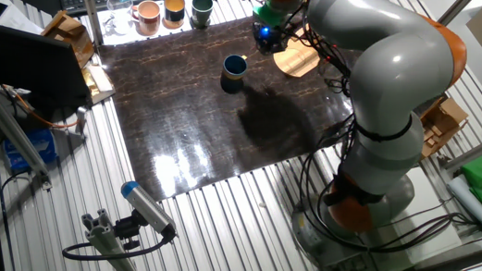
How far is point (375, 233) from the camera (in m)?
0.962
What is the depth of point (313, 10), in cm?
88.6
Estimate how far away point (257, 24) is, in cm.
127.5
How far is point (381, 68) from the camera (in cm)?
71.1
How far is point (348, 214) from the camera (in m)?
0.935
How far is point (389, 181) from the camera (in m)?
0.875
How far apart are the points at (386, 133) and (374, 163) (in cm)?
10.3
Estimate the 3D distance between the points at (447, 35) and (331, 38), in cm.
21.0
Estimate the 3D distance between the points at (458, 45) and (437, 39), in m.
0.044
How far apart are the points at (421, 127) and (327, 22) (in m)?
0.278
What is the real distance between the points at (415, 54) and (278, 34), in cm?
53.4
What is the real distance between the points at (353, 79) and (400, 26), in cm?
14.4
